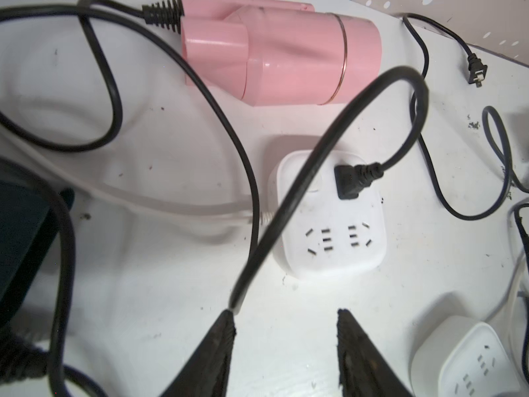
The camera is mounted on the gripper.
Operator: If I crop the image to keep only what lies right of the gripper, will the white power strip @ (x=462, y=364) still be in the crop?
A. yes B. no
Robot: A. yes
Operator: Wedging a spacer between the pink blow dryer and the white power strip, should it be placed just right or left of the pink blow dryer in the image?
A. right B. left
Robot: A. right
